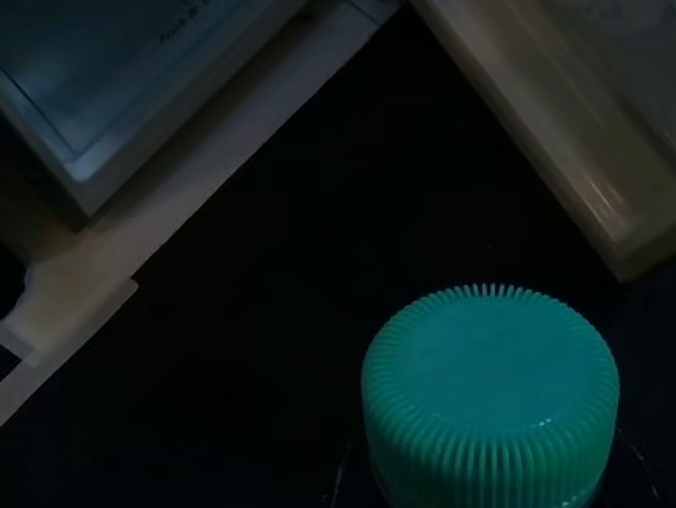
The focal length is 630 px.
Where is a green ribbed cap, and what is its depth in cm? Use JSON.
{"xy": [492, 383], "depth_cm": 7.0}
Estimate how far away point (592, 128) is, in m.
0.596
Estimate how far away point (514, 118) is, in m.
0.593
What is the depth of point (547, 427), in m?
0.066
